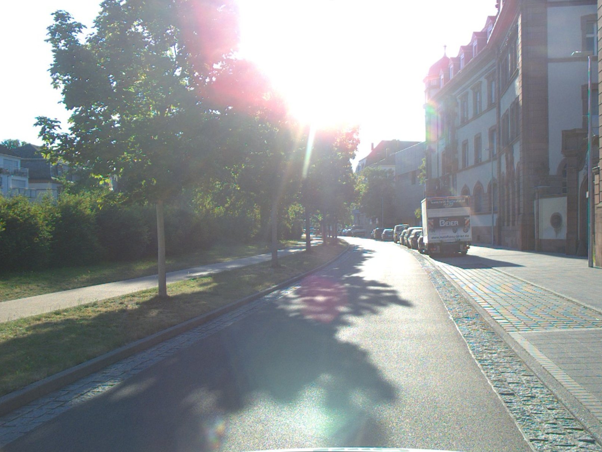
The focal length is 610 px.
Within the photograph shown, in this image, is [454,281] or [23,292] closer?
[23,292]

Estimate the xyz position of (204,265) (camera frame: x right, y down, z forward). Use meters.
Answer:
(-3.95, 1.56, 25.18)

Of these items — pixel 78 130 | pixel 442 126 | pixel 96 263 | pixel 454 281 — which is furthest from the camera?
pixel 442 126

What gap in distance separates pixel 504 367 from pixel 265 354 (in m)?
2.81

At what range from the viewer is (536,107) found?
3536 cm

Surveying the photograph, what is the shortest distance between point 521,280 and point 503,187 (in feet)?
98.8

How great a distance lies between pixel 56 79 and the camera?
1256 cm

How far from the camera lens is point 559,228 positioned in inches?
1252

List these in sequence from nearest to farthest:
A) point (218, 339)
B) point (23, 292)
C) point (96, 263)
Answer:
point (218, 339), point (23, 292), point (96, 263)

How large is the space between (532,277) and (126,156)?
11916 mm

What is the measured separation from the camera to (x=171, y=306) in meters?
11.8

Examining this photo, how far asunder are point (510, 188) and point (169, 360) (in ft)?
124

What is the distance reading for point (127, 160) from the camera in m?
10.9

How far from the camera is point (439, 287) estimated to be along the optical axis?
16.0 metres

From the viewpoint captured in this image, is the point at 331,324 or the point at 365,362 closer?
the point at 365,362

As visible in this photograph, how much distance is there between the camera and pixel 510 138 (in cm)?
4101

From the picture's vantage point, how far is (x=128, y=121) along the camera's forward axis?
1171 cm

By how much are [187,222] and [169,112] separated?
20.4m

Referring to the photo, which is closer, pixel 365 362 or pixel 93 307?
pixel 365 362

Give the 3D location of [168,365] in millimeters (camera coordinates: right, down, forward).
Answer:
(-1530, 1543, 7136)

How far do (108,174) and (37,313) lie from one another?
2641 millimetres

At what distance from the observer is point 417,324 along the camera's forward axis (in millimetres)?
9598

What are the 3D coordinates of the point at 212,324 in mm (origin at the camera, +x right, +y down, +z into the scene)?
(-1526, 1617, 10601)
